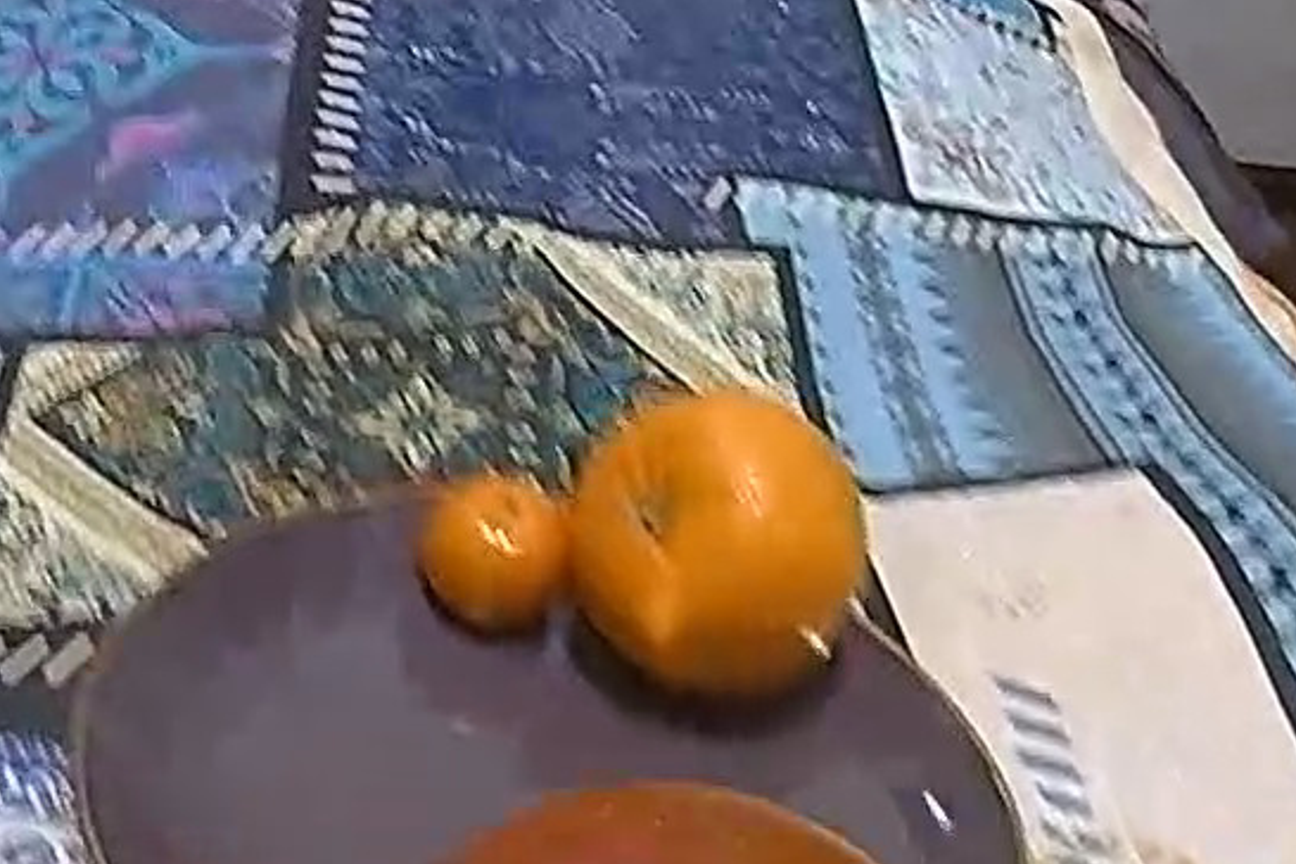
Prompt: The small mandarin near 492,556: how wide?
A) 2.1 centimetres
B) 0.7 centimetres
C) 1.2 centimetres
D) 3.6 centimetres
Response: D

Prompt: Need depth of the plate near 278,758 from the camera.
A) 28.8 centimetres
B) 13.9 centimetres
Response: A

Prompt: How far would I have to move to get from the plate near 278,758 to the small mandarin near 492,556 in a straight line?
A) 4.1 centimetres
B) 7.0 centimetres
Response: B

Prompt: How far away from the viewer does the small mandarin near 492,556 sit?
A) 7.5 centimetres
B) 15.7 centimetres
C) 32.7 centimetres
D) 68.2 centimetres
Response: C

